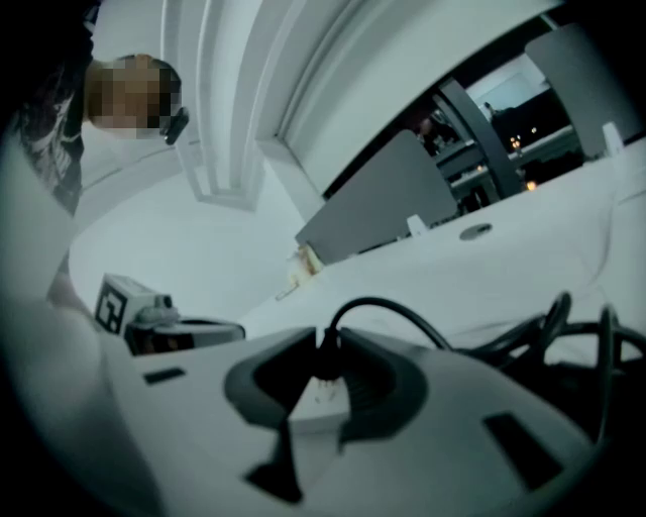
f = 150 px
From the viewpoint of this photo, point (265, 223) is 149.3 cm away.
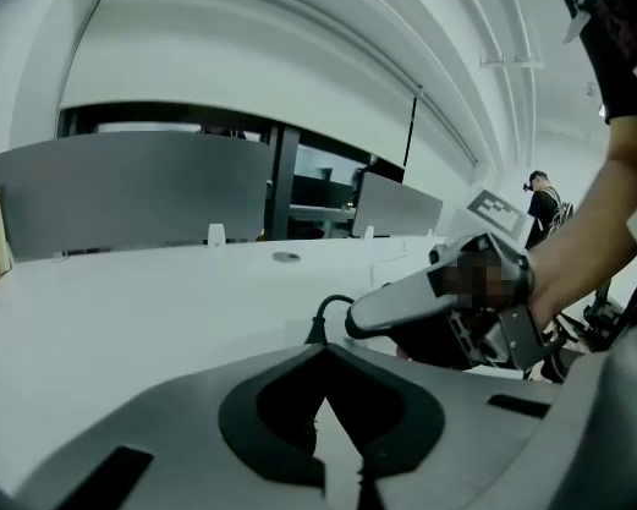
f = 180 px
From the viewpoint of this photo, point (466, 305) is 10.8 cm away.
